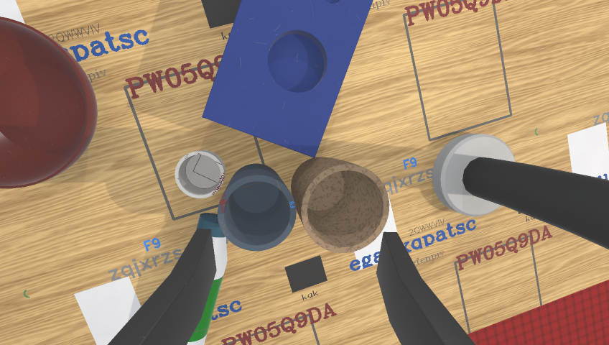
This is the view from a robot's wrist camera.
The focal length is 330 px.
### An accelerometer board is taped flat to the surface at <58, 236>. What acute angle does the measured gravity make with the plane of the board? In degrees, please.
90°.

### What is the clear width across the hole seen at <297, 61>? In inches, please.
1.9 in.

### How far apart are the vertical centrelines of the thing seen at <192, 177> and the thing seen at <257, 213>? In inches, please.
2.1 in.

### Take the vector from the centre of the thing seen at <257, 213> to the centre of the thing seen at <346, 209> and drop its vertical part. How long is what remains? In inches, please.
2.6 in.

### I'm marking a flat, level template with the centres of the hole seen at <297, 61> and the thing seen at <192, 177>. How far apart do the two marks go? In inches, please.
5.0 in.

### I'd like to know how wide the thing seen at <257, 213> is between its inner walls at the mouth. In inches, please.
1.9 in.

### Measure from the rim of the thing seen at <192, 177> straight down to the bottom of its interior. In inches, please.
1.1 in.

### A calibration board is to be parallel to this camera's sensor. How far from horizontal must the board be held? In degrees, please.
12°.

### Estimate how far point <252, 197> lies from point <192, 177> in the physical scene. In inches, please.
2.4 in.

